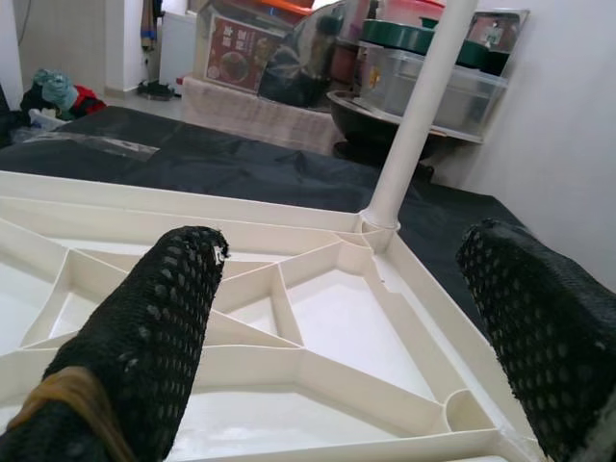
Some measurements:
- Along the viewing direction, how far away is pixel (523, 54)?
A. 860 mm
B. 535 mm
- A.
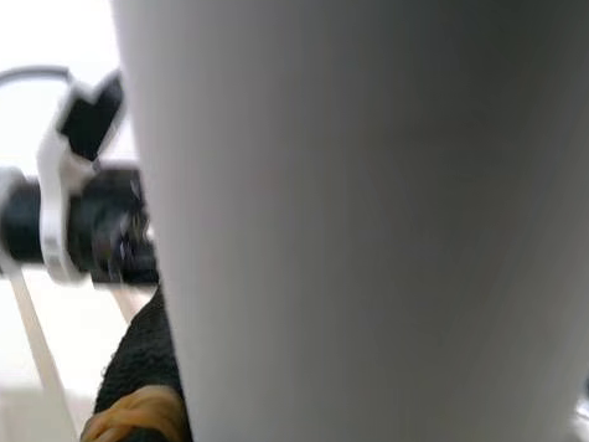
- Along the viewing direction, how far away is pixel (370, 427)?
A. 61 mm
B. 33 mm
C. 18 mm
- A.
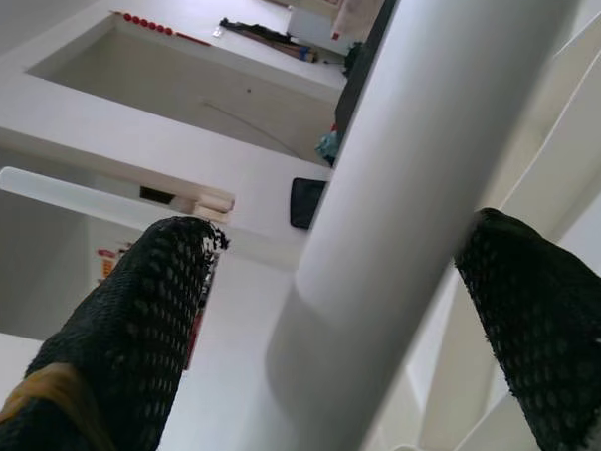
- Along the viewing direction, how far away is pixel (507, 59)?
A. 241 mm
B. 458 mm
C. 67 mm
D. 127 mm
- C.
